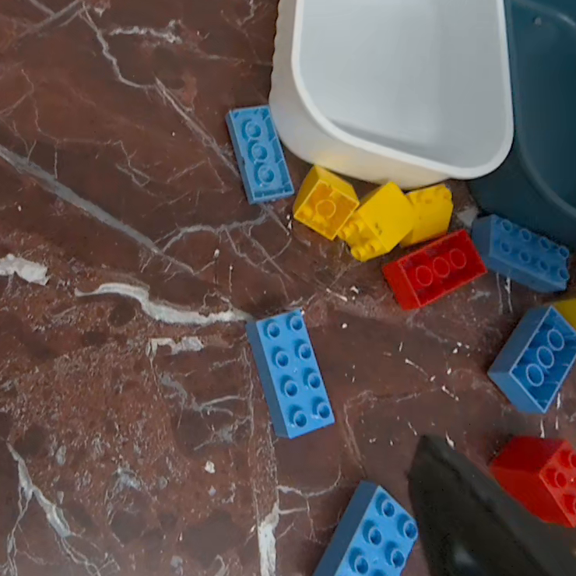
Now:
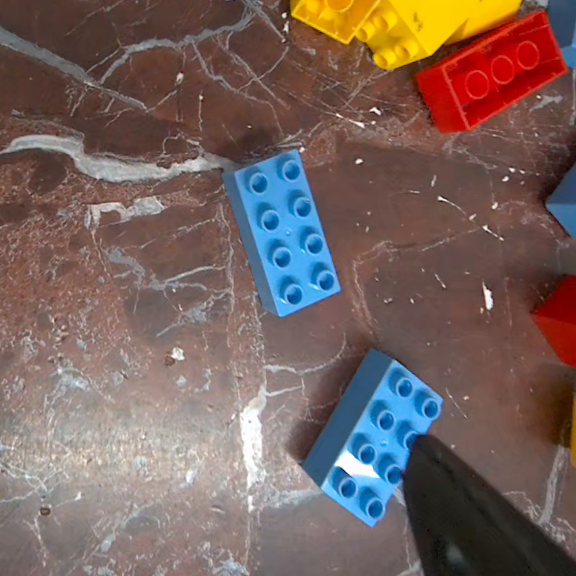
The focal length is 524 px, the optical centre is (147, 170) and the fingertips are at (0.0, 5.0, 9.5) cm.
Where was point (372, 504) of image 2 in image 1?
out of view
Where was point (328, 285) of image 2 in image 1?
[325, 415]
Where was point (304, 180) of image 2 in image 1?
[305, 333]
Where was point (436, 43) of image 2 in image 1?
[391, 244]
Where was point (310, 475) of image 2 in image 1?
out of view
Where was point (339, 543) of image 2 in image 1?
out of view
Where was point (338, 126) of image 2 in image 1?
[328, 298]
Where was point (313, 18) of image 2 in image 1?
[308, 220]
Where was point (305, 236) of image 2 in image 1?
[307, 374]
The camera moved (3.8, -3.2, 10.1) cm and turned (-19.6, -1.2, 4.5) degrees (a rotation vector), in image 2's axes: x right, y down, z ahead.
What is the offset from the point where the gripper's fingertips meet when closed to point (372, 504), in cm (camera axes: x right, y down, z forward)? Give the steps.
In image 1: out of view, so can't triangulate
Estimated depth ≈ 23.5 cm
Right of the camera ≈ 10.1 cm
Down from the camera ≈ 14.1 cm
Offset = (right, down, depth) − fingertips = (10.1, 14.1, 23.5) − (0.0, 5.0, 9.5) = (10.1, 9.1, 14.0) cm
If I closed now, would that point be between the fingertips? no
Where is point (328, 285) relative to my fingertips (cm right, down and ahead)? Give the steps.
In image 1: (325, 415)
Lens distortion: small, but non-square pixels can throw off triangulation
Estimated depth ≈ 23.2 cm
Right of the camera ≈ 8.1 cm
Down from the camera ≈ 4.8 cm
Offset = (right, down, depth) − fingertips = (8.1, 4.8, 23.2) − (0.0, 5.0, 9.5) = (8.1, -0.2, 13.7) cm
If I closed now, would that point be between the fingertips? no
